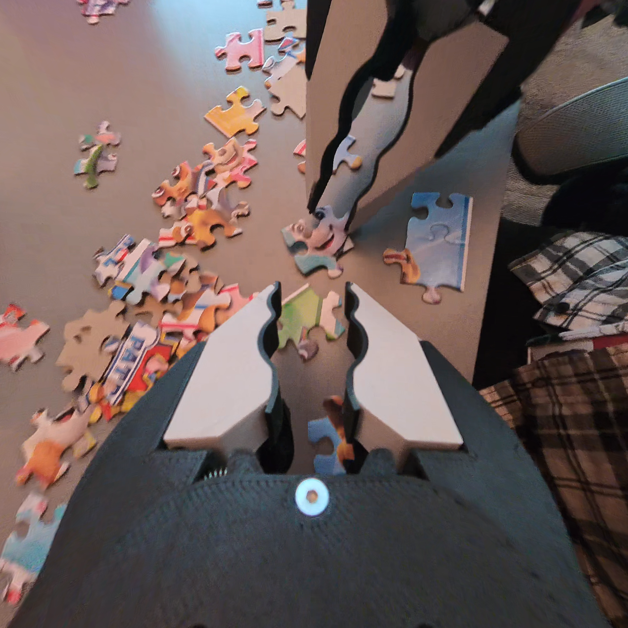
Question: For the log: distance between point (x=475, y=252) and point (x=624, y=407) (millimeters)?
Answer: About 138 mm apart.

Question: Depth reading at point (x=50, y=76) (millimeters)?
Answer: I'd estimate 234 mm.

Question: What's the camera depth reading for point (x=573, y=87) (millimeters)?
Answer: 1023 mm.

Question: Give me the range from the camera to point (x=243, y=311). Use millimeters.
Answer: Its depth is about 109 mm.

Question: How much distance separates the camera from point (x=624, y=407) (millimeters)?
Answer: The depth is 168 mm.

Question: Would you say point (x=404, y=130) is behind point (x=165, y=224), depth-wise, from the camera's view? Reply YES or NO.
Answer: NO.

